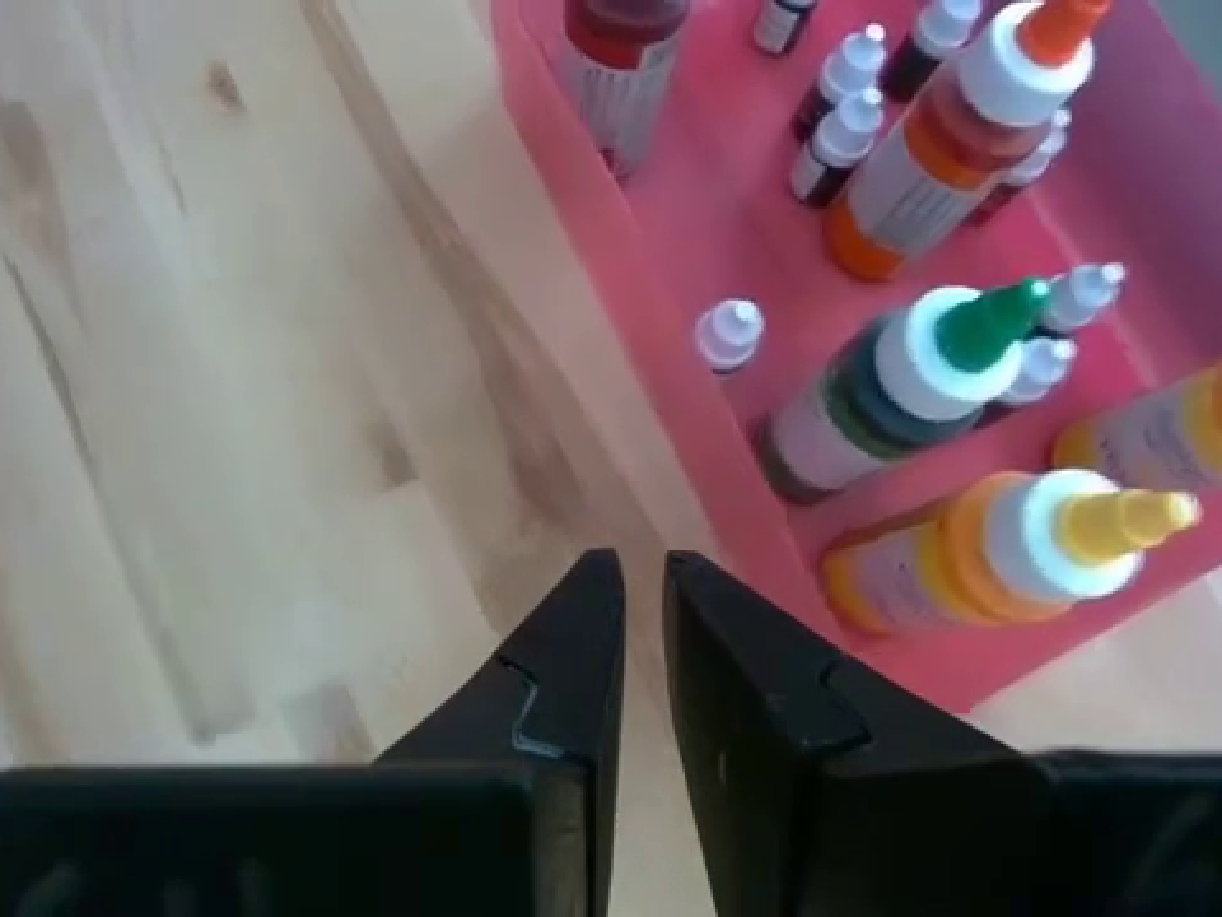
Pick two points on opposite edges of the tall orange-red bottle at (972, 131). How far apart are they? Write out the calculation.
Actual size ≈ 3.1 cm
Endpoints: (926, 87), (1009, 166)
Apparent size = √((1009 − 926)² + (166 − 87)²) = 115 px
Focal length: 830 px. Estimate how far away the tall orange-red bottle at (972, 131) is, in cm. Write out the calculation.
Distance = focal length × actual size / apparent size = 830 × 3.1 / 115 = 22.4 cm
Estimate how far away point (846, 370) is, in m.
0.202
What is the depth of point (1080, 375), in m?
0.290
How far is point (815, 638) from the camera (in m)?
0.081
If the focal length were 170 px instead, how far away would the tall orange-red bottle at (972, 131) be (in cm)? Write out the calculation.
Distance = focal length × actual size / apparent size = 170 × 3.1 / 115 = 4.6 cm
